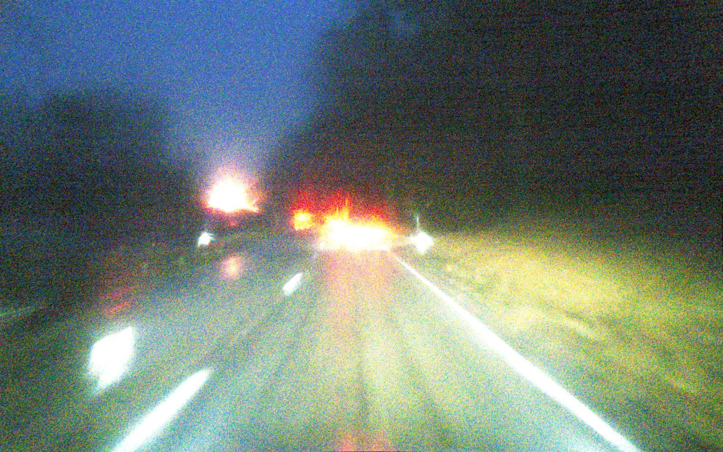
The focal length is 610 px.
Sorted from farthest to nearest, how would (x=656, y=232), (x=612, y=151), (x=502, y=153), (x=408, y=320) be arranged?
(x=502, y=153) → (x=612, y=151) → (x=656, y=232) → (x=408, y=320)

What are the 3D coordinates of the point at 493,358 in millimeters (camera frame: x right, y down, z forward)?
(1513, 1564, 7313)

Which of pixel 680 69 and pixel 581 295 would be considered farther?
pixel 680 69

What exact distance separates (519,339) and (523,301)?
3.06m

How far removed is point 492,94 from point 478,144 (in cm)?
898

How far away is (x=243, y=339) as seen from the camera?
8.13m

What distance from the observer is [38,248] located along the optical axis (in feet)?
16.1

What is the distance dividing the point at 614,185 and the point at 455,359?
36.2 feet

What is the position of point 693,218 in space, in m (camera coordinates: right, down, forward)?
(5.81, -0.07, 10.84)

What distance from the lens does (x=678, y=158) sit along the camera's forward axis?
18868 mm

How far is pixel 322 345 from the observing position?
7.67 meters

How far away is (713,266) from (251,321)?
6671 millimetres

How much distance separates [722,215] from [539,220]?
387 inches

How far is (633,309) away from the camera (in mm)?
8468

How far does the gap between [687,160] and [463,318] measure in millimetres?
9331

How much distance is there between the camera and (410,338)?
27.6ft

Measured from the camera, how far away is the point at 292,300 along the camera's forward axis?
1196 cm

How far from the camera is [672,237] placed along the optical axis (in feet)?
33.7

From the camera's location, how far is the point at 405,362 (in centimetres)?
682

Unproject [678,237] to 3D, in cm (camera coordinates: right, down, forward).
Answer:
(520, 24, 1017)

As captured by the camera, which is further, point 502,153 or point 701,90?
point 502,153

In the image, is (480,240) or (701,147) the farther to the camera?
(480,240)

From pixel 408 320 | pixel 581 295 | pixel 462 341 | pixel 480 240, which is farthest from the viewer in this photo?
pixel 480 240
